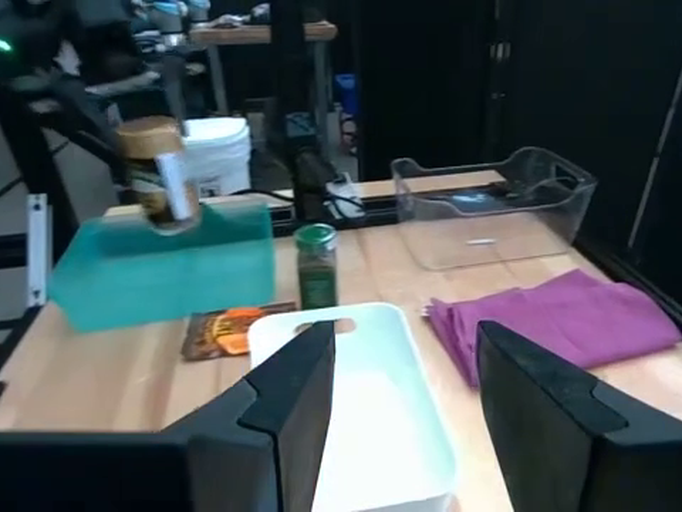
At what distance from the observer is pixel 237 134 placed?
2.08 m

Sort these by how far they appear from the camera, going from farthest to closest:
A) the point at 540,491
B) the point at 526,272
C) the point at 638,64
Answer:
the point at 638,64
the point at 526,272
the point at 540,491

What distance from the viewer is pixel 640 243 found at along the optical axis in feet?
5.17

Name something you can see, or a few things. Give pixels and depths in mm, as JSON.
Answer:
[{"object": "jar", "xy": [169, 179], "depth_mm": 457}]

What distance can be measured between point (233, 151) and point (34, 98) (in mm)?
1712

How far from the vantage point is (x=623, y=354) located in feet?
1.49

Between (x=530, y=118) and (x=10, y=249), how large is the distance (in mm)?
1313

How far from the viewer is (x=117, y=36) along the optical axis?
1.490ft

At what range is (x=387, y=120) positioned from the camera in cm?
152.0

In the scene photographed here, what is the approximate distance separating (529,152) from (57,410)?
0.70 metres

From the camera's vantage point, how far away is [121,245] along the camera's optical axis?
2.188ft

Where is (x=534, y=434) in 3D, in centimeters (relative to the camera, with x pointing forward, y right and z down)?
(7.4, 3.2, 2.9)

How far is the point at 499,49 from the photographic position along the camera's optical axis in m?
1.27

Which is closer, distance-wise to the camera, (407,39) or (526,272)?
(526,272)

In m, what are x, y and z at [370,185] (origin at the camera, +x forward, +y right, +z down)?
(0.862, 0.055, -0.131)

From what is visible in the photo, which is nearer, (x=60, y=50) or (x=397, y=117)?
(x=60, y=50)

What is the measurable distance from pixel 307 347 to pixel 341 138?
3506 mm

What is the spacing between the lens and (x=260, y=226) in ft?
2.23
